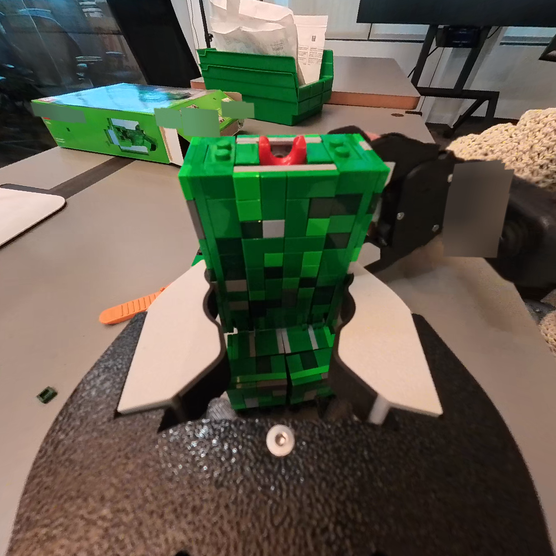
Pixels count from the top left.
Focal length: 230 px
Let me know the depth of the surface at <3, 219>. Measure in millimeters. 291
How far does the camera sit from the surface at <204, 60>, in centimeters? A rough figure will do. 58
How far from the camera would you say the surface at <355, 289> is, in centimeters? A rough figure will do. 10
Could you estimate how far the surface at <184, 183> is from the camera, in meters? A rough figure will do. 0.07
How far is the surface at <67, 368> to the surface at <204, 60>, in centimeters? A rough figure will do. 74
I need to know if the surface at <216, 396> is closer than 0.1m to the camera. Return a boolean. True
